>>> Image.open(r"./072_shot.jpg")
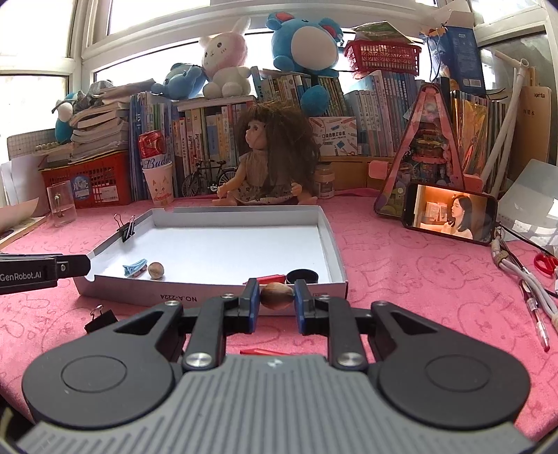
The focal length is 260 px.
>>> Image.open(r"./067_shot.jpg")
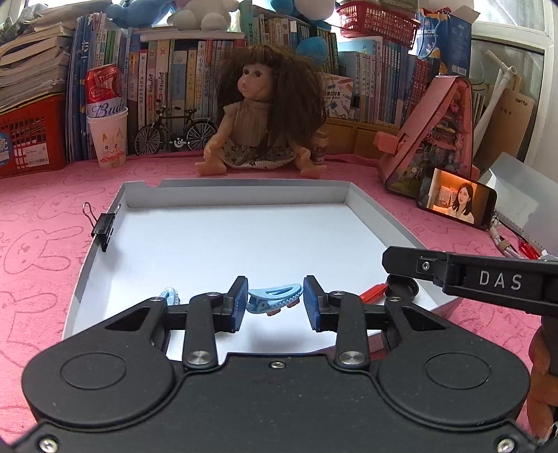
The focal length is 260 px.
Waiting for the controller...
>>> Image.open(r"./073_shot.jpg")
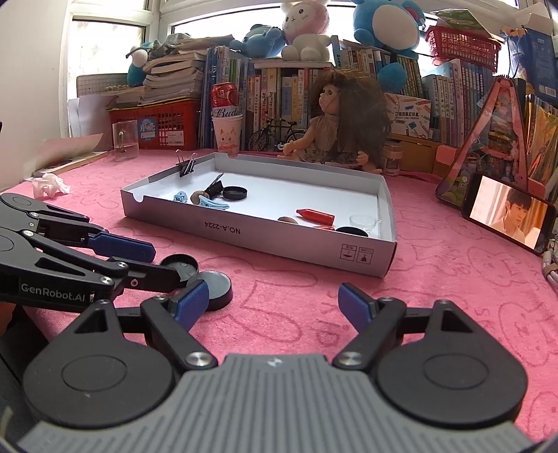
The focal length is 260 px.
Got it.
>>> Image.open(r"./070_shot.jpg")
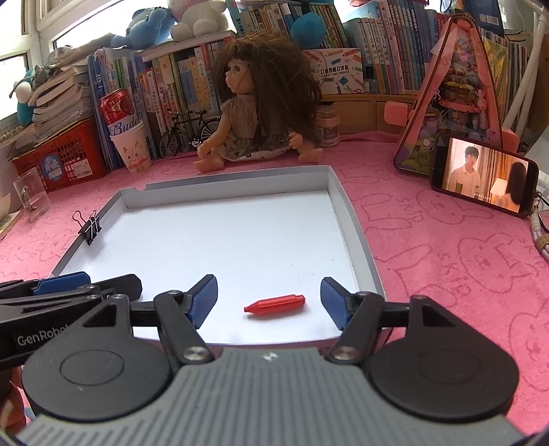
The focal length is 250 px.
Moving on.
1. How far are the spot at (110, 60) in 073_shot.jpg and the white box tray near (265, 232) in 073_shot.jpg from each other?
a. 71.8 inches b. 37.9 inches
b
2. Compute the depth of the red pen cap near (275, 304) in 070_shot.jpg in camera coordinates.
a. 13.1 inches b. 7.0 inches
b
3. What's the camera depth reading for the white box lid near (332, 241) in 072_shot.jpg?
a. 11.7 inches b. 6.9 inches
a
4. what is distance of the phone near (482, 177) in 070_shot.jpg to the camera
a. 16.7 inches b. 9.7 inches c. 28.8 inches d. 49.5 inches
b
